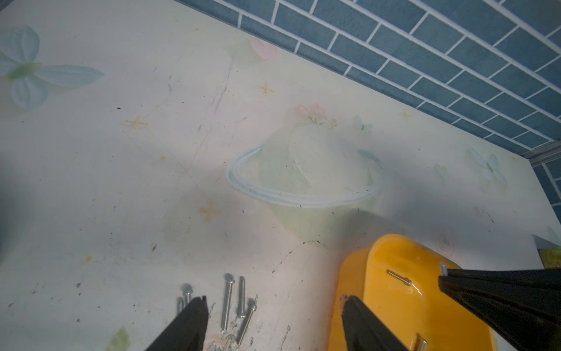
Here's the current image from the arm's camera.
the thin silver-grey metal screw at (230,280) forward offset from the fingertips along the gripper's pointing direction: 3.1 in
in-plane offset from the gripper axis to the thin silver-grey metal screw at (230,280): left: 1.8 in, down: 3.3 in
